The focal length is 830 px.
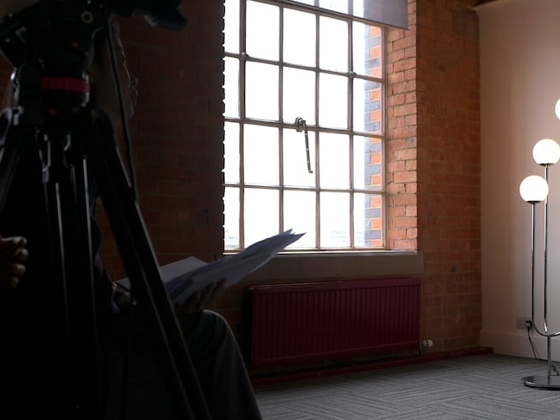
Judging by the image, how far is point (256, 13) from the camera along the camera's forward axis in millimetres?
5049

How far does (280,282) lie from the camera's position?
4940 mm

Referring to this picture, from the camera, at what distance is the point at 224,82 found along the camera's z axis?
474 cm

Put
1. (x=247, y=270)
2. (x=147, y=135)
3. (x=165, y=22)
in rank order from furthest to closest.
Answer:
(x=147, y=135) → (x=247, y=270) → (x=165, y=22)

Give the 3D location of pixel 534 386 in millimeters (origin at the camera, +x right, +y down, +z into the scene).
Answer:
(1437, 992, 4575)

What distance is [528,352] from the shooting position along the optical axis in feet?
18.4

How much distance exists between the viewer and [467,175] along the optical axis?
5.93 metres

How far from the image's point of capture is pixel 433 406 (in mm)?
4125

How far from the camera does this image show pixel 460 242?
588 cm

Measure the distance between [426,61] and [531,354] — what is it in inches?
84.9

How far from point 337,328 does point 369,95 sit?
168 centimetres

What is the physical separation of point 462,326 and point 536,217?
0.97 m

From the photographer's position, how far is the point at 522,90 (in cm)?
569

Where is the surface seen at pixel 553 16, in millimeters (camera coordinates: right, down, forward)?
(1891, -1334, 5481)

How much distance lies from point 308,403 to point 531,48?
2987 mm

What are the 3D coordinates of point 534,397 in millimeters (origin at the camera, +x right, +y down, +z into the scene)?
(1355, 991, 4316)

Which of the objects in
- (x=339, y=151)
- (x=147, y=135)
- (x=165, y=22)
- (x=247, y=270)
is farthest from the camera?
(x=339, y=151)

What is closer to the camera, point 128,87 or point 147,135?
point 128,87

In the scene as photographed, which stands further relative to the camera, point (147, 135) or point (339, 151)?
point (339, 151)

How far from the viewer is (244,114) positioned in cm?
501

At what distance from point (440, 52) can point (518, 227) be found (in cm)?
136

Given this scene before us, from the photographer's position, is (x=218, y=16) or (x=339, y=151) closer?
(x=218, y=16)

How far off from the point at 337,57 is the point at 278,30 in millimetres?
537
